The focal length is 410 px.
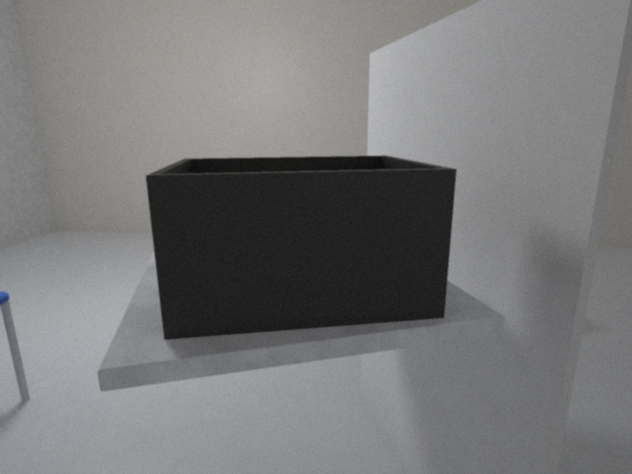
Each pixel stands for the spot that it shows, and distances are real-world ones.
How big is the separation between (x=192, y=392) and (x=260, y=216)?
1.408 meters

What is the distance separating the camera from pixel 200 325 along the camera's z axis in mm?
548

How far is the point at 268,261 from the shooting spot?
540mm

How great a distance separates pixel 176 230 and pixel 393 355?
1000 mm

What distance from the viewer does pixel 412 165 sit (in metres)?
0.661

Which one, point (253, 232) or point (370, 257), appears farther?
point (370, 257)

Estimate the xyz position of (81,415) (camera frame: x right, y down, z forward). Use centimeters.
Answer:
(-89.5, 68.1, 154.9)

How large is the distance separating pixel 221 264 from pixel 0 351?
6.932 ft

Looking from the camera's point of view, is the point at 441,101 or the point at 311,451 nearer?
the point at 441,101

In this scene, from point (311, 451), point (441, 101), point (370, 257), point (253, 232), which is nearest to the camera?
point (253, 232)

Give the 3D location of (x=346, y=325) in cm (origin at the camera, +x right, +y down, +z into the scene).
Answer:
(4.4, 12.8, 58.2)

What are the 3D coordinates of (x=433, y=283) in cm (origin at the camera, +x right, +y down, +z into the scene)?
(17.0, 6.7, 58.6)

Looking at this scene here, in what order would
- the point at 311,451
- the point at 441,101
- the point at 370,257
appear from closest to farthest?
the point at 370,257, the point at 441,101, the point at 311,451

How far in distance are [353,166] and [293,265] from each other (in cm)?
34.1

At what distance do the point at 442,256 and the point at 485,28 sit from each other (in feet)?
1.638

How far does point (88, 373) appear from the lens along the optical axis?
1.815 m

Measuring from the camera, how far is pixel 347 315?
57.8 cm

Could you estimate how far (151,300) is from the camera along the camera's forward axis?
26.43 inches

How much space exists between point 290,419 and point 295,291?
1.141 meters

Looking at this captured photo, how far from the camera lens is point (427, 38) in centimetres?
98.8

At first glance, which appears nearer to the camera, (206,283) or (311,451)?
(206,283)

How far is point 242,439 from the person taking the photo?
142.2 centimetres

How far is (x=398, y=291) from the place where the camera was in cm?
58.1
